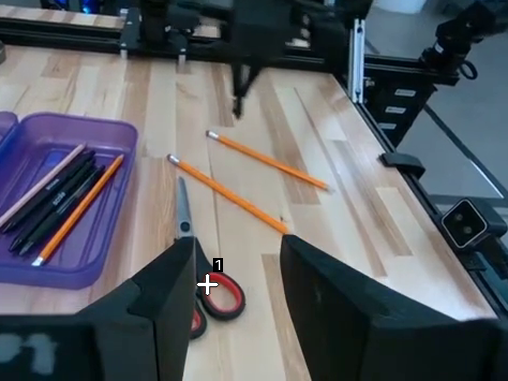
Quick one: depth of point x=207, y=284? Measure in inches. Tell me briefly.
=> Point x=207, y=284 lies at roughly 12.6 in from the camera.
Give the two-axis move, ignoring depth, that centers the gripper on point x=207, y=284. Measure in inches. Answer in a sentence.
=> The gripper is lined up with point x=207, y=284 once it moves 0.5 in to the left and 5.3 in down.
